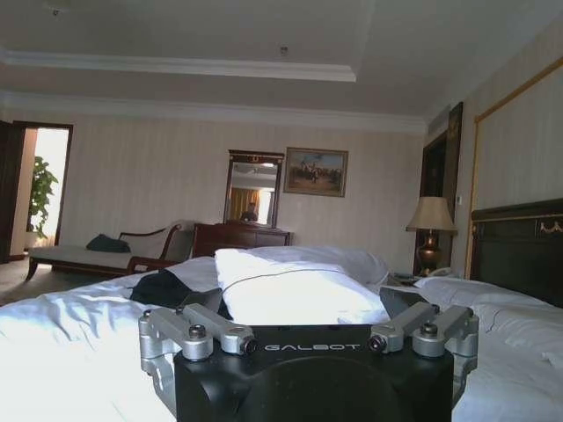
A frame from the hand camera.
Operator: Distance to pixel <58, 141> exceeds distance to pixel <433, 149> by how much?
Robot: About 0.92 m
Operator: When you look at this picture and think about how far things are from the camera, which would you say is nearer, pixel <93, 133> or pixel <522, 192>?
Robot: Pixel <522, 192>
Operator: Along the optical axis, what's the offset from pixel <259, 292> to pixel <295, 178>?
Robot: About 3.35 m
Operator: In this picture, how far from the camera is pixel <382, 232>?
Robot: About 4.20 m
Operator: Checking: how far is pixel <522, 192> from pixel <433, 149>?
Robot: About 1.93 m
